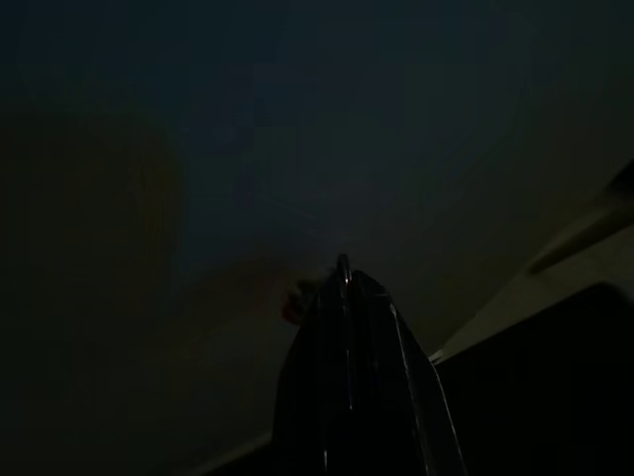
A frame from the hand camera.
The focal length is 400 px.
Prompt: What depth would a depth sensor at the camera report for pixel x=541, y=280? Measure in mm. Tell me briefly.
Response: Approximately 921 mm.

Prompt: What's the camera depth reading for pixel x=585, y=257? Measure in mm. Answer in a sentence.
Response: It's 950 mm away.

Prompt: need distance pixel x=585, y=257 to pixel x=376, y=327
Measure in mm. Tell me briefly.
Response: Best guess: 1081 mm.

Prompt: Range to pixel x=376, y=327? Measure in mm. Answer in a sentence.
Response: The camera is 81 mm from pixel x=376, y=327.

